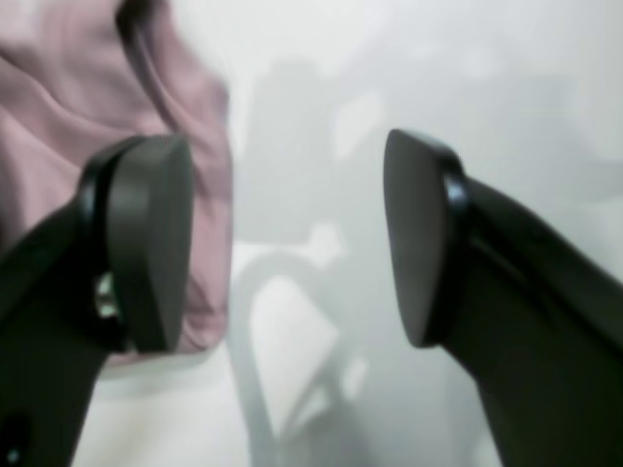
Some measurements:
lens-to-surface at <535, 20> distance - 228 mm
farthest of the surface at <440, 229> and the surface at <49, 62> - The surface at <49, 62>
deeper object, the surface at <426, 155> vs the surface at <201, 402> - The surface at <201, 402>
